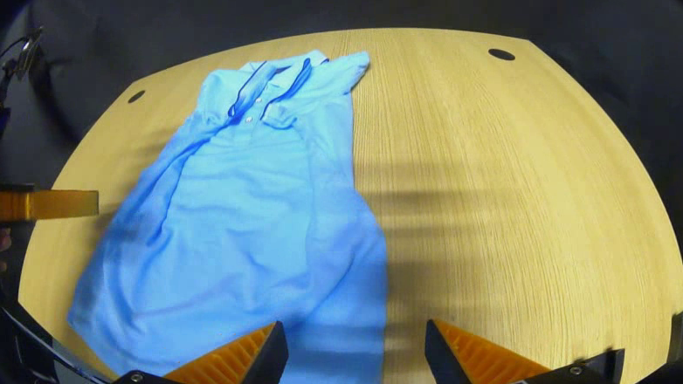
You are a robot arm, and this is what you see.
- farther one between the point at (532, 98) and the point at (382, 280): the point at (532, 98)
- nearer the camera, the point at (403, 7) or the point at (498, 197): the point at (498, 197)
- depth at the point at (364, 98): 34.2 cm
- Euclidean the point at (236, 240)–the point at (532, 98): 42.5 cm
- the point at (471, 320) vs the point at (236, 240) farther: the point at (236, 240)
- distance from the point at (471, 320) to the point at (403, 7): 62.9 cm
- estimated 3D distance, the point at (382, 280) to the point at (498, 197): 13.4 cm
